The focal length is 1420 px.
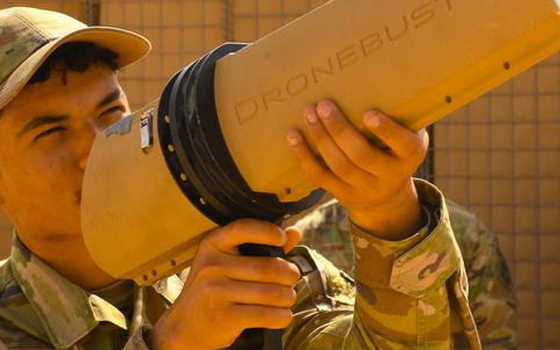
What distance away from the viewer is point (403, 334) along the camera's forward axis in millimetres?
1961

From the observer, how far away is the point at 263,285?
185 cm

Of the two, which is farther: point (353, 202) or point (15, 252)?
point (15, 252)

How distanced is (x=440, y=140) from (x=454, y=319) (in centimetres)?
376

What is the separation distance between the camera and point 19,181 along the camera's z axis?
2275 millimetres

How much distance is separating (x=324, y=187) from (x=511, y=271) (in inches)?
158

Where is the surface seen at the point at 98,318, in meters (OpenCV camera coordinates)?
(-0.29, 0.23, 2.24)

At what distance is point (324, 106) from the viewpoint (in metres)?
1.73

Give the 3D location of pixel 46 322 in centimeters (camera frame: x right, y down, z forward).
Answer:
(-37, 23, 223)

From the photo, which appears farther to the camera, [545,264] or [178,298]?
[545,264]

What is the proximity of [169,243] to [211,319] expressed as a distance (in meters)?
0.19

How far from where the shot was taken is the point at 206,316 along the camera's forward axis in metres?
1.83

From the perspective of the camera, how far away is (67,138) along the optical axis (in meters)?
2.24

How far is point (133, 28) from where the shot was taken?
607 centimetres

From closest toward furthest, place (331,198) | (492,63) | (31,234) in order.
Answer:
(492,63) < (31,234) < (331,198)

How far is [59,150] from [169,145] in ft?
1.23

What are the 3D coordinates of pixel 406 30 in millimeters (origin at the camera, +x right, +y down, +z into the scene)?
(151, -172, 1699)

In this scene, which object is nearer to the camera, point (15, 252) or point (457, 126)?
point (15, 252)

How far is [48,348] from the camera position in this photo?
2.23 m

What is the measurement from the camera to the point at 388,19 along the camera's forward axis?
5.62 ft

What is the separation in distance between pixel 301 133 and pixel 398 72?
0.50 ft

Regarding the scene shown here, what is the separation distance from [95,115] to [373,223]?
596mm

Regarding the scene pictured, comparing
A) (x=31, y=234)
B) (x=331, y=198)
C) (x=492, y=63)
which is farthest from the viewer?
(x=331, y=198)
